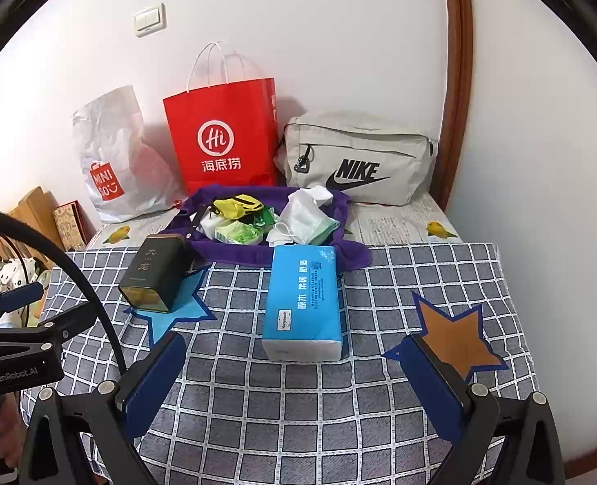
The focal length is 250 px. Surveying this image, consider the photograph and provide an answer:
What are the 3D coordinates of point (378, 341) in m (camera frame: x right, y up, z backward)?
(0.105, -0.127, -0.298)

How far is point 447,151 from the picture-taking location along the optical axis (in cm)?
62.1

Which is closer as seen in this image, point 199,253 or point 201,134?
point 199,253

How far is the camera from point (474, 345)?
0.27m

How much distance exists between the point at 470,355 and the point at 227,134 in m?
0.59

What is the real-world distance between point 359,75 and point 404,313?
57.0cm

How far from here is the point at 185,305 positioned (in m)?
0.35

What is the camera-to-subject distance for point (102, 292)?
36.8 cm

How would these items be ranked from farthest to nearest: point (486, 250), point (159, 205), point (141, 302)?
point (159, 205) > point (486, 250) > point (141, 302)

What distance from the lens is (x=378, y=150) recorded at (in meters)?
0.51

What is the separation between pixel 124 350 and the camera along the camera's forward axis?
281mm

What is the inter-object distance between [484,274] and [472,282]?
1.52 inches

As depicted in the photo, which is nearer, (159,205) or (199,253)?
(199,253)

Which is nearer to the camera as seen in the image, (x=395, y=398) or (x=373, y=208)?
(x=395, y=398)

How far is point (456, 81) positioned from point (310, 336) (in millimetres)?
731

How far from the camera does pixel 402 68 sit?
509mm

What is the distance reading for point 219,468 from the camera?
17.6 cm

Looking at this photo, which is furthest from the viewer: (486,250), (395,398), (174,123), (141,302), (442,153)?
(442,153)

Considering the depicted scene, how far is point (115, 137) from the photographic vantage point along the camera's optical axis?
0.40 metres

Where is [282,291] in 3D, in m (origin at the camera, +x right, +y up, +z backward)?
(-0.020, -0.059, -0.302)

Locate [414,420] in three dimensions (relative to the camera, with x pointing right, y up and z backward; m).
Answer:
(0.133, -0.196, -0.207)

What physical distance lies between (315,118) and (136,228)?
49.3 cm

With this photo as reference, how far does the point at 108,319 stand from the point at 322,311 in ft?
0.71
